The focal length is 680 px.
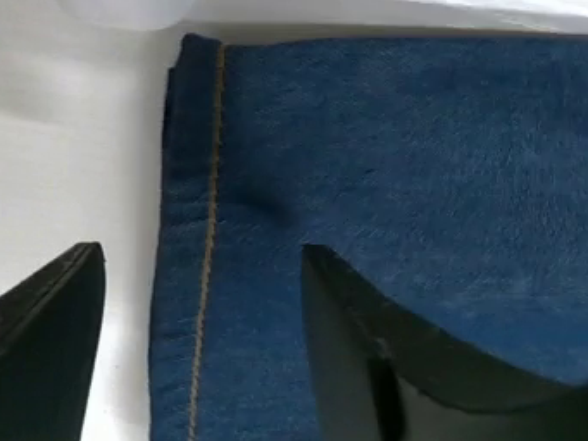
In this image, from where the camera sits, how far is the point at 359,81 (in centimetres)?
16.2

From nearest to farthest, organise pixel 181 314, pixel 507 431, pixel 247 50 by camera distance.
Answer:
pixel 507 431
pixel 247 50
pixel 181 314

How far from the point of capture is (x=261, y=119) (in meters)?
0.164

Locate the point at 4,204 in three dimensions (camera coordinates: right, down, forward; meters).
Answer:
(-0.082, -0.004, 0.183)

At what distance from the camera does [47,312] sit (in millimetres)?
105

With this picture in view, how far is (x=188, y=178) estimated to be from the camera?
0.168 m

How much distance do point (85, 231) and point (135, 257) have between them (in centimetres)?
1.6

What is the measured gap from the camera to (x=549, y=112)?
16.8cm

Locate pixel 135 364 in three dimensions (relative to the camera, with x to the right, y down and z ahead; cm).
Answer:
(-5.2, 4.7, 21.9)

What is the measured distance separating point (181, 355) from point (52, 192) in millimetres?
59

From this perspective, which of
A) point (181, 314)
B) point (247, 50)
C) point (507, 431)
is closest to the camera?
point (507, 431)

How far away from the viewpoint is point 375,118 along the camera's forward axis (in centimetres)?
16.6

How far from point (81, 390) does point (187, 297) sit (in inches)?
2.17

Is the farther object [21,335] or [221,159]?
[221,159]

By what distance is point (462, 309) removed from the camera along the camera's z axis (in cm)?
19.2

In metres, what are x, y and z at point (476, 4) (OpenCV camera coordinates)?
(0.041, -0.050, 0.156)

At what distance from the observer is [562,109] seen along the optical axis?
16.8 cm

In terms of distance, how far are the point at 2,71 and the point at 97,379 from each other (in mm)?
110

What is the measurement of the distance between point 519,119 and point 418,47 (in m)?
0.032

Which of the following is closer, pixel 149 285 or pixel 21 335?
pixel 21 335

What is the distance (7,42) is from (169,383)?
0.107m

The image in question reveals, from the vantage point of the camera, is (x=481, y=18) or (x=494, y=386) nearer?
(x=494, y=386)

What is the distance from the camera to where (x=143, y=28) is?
129 millimetres
